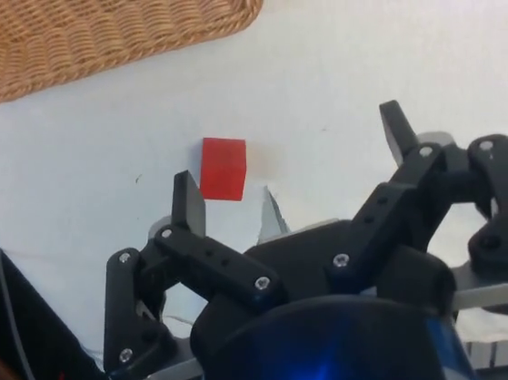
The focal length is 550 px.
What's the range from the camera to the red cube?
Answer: About 58.7 centimetres.
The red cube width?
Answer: 4.8 centimetres or so.
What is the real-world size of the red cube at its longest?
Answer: About 6.8 centimetres.
